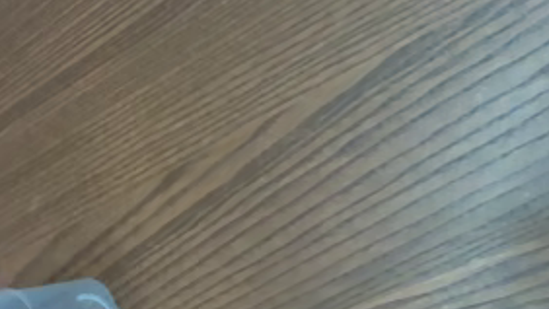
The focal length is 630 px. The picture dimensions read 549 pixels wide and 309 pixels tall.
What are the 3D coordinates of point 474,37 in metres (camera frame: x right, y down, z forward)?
(0.104, -0.061, 0.322)

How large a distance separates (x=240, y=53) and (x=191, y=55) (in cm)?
3.4

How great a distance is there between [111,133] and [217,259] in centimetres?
11.0

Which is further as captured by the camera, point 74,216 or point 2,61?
point 2,61

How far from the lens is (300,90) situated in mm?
368

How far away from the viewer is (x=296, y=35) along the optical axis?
37.0 cm

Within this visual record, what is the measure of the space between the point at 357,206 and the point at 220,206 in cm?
8.8

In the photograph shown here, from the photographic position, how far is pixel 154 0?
1.364ft

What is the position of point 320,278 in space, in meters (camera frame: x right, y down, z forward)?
(0.027, 0.072, 0.361)

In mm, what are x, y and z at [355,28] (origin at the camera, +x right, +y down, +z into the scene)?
(46, -69, 353)

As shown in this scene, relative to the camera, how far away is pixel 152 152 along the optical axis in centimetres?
41.6

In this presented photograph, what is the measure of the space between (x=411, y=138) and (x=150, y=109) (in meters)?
0.17

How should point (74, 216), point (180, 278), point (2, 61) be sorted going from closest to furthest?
point (180, 278), point (74, 216), point (2, 61)

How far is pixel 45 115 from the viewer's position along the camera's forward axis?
18.02 inches

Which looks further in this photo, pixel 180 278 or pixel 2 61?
pixel 2 61

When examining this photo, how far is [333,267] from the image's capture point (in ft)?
1.17

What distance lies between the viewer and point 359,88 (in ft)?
1.15

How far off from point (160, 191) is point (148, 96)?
60mm

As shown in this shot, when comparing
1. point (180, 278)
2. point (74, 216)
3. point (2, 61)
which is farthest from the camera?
point (2, 61)

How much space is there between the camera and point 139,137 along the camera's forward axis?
42.1 cm

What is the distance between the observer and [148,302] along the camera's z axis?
0.42 meters

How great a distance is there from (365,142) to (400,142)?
0.02 meters
